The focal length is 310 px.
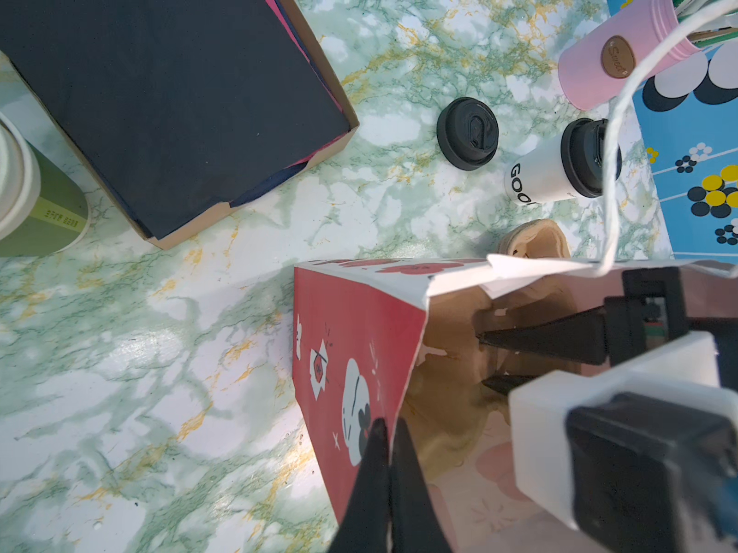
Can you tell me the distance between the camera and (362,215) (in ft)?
1.186

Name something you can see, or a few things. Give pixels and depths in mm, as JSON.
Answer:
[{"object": "black fitted lid", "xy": [589, 157], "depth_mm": 332}, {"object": "black napkin", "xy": [155, 109], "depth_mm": 248}]

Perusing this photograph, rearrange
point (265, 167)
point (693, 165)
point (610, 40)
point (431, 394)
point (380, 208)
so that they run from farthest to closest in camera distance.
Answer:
point (693, 165)
point (610, 40)
point (380, 208)
point (265, 167)
point (431, 394)

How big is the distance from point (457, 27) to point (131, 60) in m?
0.404

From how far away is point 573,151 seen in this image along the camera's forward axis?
0.339 m

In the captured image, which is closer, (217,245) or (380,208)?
(217,245)

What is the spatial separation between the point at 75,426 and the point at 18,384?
0.162ft

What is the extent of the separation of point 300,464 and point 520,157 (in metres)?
0.455

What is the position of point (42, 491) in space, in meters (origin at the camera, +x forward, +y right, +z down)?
(0.259, -0.250, 0.153)

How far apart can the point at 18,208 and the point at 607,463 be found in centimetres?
27.6

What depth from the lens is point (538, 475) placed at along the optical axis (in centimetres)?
9.5

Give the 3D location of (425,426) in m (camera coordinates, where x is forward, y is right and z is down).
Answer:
(0.203, 0.037, 0.090)

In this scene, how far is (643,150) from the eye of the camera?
58.3 cm

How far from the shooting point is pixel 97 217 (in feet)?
0.896

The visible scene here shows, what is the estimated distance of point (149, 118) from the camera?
24.7 cm

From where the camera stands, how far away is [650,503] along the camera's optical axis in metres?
0.071

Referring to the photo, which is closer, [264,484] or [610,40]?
[264,484]

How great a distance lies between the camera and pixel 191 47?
0.258m
